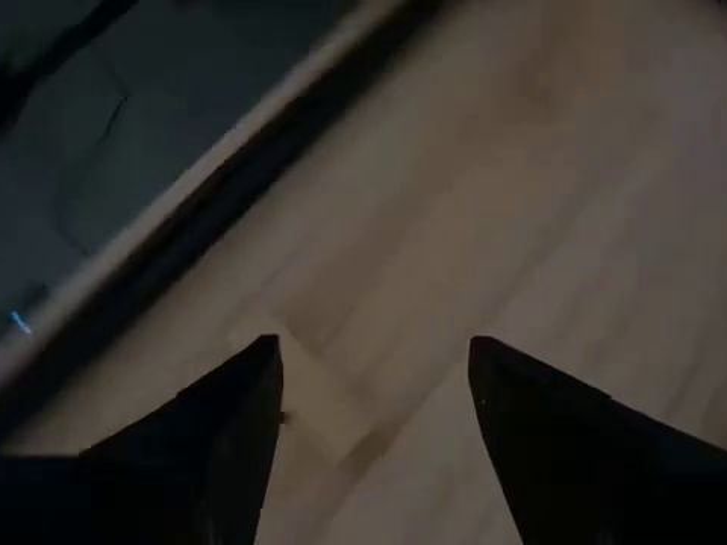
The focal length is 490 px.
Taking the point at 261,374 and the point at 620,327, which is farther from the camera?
the point at 620,327

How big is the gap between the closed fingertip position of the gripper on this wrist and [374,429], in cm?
12.2

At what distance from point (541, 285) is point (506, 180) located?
0.190ft

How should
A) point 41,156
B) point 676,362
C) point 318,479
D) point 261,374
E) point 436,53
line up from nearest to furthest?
point 261,374 < point 318,479 < point 676,362 < point 436,53 < point 41,156

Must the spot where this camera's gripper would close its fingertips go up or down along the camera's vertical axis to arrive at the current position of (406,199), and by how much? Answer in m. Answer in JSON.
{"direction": "up", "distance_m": 0.058}

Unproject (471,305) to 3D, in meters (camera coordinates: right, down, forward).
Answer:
(0.052, 0.016, 0.241)

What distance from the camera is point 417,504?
0.213 m

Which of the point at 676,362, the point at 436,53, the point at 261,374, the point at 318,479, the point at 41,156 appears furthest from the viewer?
the point at 41,156

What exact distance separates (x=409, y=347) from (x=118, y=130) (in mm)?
1239

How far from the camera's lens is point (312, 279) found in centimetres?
24.0

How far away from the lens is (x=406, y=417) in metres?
0.224

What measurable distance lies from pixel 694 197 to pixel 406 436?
19.7 centimetres

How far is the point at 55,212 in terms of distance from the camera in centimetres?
113.8

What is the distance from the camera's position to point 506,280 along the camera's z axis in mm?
246

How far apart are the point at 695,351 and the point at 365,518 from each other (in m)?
0.175

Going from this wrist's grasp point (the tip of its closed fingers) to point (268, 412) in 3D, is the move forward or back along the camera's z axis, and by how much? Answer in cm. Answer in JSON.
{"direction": "back", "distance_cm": 2.2}

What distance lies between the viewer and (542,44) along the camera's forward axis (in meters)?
0.289

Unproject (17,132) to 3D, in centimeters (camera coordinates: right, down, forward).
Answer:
(-88.4, -35.8, 119.7)

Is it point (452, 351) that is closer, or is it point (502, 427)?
point (502, 427)

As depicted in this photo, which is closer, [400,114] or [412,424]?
[412,424]

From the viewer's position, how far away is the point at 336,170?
25.7cm

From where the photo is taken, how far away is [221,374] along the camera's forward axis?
0.082 m

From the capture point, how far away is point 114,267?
0.217 metres

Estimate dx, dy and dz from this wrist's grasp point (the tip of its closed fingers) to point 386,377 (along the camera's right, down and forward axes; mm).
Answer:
(7, 29, 119)

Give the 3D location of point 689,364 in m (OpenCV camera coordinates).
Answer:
(0.155, 0.044, 0.240)

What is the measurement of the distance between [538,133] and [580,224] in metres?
0.055
